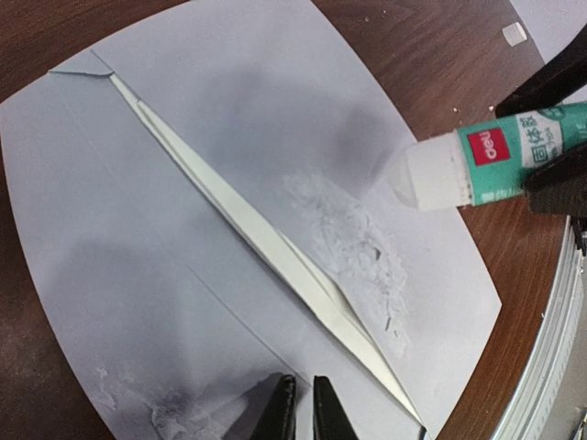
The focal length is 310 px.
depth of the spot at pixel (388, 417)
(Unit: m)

About 0.113 m

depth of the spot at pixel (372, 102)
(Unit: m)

About 0.128 m

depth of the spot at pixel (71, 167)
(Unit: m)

About 0.070 m

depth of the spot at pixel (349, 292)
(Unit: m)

About 0.108 m

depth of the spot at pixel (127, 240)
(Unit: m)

About 0.077 m

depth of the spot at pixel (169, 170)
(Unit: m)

About 0.085 m

